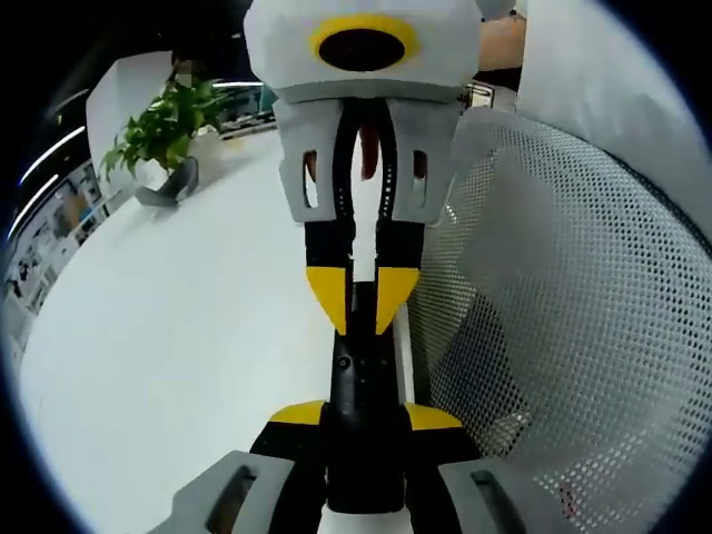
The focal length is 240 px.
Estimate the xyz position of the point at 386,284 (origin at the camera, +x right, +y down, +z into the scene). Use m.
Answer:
(0.009, -0.002, 0.121)

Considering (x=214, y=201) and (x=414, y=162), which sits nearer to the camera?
(x=414, y=162)

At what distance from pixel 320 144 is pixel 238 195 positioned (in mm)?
352

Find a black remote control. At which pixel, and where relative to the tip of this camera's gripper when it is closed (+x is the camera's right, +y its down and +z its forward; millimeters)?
[362, 389], offset (-1, 3, -10)

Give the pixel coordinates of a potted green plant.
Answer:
[162,139]

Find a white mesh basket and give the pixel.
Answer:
[556, 322]

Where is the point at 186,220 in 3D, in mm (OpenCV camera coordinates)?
(-312, -114, 301)

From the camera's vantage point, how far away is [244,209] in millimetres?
306

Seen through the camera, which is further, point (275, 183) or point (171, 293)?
point (275, 183)

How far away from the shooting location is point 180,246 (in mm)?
247

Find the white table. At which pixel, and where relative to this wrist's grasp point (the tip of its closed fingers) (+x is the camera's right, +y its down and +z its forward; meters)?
(188, 334), offset (-0.151, -0.011, 0.030)

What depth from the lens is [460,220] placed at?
0.608ft

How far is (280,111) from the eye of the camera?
0.079m

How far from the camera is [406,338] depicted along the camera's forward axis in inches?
6.20

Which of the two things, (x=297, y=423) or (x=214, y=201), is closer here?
(x=297, y=423)

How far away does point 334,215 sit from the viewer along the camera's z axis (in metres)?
0.106

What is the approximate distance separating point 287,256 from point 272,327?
85 mm

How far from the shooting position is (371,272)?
207mm

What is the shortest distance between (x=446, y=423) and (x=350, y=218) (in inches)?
4.04

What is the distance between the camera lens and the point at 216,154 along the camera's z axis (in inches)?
16.55

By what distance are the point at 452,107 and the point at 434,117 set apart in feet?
0.034
